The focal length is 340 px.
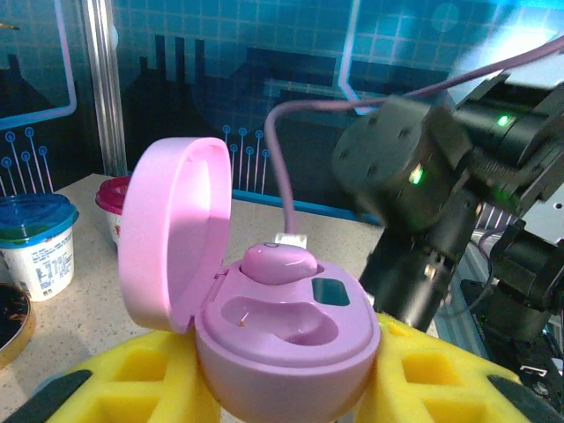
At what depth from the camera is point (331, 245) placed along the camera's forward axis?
0.601 metres

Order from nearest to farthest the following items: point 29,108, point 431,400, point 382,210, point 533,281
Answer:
point 431,400 < point 382,210 < point 533,281 < point 29,108

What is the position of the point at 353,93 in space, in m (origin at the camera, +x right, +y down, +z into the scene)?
(0.138, -0.224, 0.656)

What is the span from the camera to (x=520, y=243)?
37.9 centimetres

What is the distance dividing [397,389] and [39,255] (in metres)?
0.436

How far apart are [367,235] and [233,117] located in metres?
0.367

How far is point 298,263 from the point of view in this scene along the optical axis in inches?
3.40

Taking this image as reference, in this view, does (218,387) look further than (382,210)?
No

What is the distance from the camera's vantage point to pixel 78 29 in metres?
0.657

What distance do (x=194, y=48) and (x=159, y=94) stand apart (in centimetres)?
12.7

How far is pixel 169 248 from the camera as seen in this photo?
76 millimetres

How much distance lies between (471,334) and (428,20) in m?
0.509

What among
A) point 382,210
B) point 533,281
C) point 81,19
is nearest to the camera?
point 382,210

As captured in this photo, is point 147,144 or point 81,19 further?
point 147,144

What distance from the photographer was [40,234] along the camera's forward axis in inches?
14.68

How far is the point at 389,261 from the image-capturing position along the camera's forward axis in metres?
0.235

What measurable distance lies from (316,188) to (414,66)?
0.984 feet

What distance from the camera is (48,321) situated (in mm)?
389

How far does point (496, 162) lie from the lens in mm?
217

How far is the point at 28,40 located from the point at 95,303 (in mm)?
467

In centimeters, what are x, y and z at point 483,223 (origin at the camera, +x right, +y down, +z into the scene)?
(41.6, 2.6, 70.3)

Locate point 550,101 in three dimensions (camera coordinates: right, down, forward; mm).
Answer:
(176, -71, 222)
